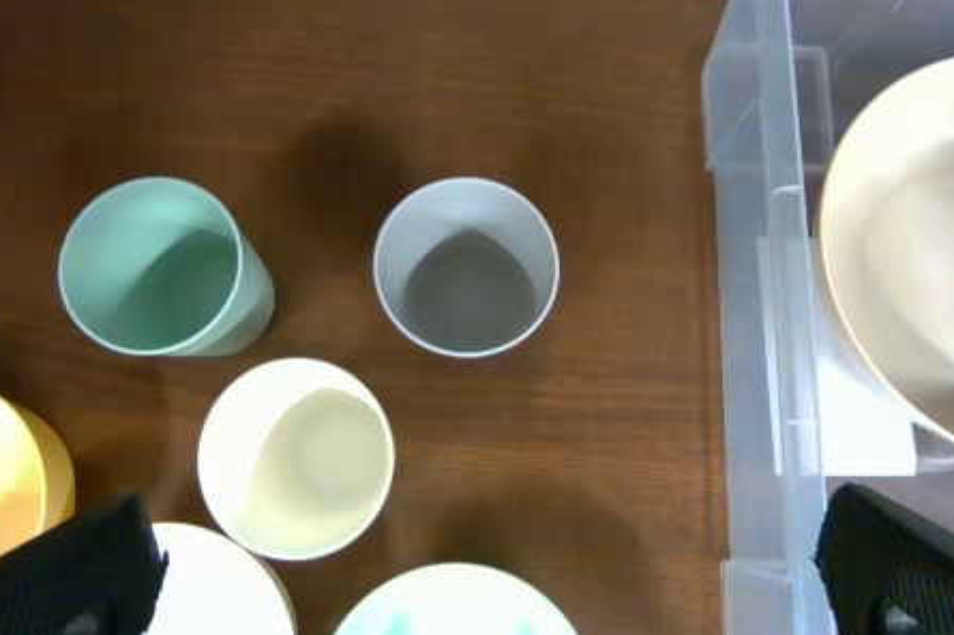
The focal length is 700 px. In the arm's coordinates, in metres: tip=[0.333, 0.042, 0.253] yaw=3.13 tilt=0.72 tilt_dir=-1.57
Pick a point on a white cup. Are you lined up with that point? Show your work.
White cup: at (464, 264)
Going straight down, the gripper lands at: (498, 482)
Offset right in the image ≈ -0.020 m
Offset up in the image ≈ 0.112 m
Image right, in the arm's axes = (cos(yaw), sin(yaw)) = (cos(3.13), sin(3.13)) = (-1.000, 0.012)
Image up, in the arm's axes = (-sin(yaw), cos(yaw)) = (-0.012, -1.000)
Move = offset right × image right + offset up × image up = -0.020 × (-1.000, 0.012) + 0.112 × (-0.012, -1.000) = (0.019, -0.112) m
New position = tip + move = (0.333, 0.042) + (0.019, -0.112) = (0.352, -0.070) m
Distance to move = √(0.019² + (-0.112)²) = 0.114 m
Lined up (within 0.02 m)? 0.114 ≥ 0.02, so no
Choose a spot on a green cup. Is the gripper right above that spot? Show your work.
Green cup: at (164, 279)
Going straight down, the gripper lands at: (498, 482)
Offset right in the image ≈ -0.174 m
Offset up in the image ≈ 0.098 m
Image right, in the arm's axes = (cos(yaw), sin(yaw)) = (cos(3.13), sin(3.13)) = (-1.000, 0.012)
Image up, in the arm's axes = (-sin(yaw), cos(yaw)) = (-0.012, -1.000)
Move = offset right × image right + offset up × image up = -0.174 × (-1.000, 0.012) + 0.098 × (-0.012, -1.000) = (0.173, -0.100) m
New position = tip + move = (0.333, 0.042) + (0.173, -0.100) = (0.506, -0.058) m
Distance to move = √(0.173² + (-0.100)²) = 0.200 m
Lined up (within 0.02 m)? 0.200 ≥ 0.02, so no
